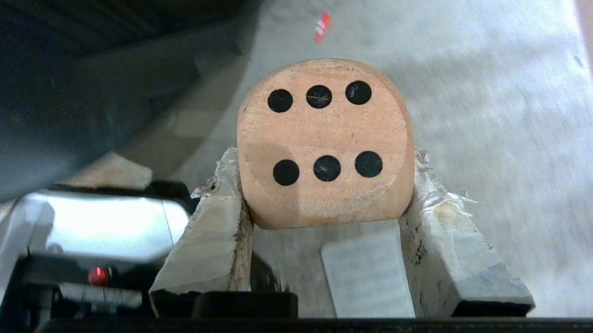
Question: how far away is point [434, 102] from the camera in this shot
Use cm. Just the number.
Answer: 64.4

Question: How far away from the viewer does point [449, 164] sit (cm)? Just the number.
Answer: 64.0

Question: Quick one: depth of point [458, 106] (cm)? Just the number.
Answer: 64.1

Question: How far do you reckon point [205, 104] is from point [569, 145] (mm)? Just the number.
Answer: 800

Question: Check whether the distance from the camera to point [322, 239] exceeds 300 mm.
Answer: Yes.

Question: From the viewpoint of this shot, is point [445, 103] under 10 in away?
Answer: No.

